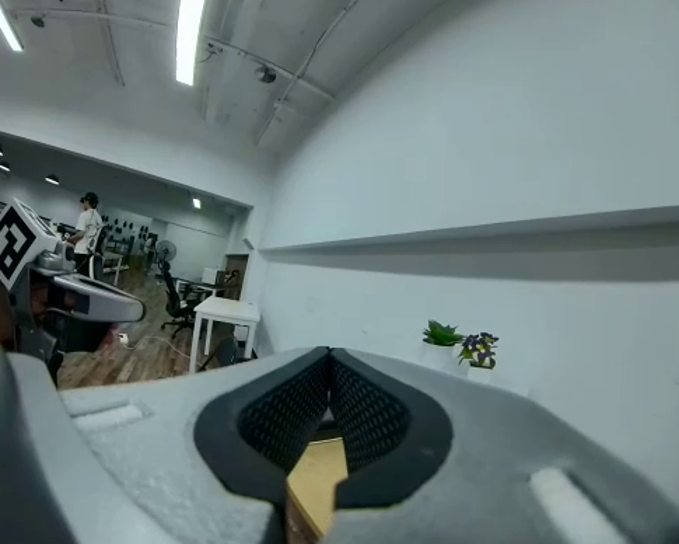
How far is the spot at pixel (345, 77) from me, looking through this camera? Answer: 155.5 cm
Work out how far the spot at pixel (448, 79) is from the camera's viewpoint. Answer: 71.3 cm
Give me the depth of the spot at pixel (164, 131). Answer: 210.7 cm
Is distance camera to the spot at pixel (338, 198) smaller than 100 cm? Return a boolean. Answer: false
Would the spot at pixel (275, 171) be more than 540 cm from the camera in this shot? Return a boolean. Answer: false
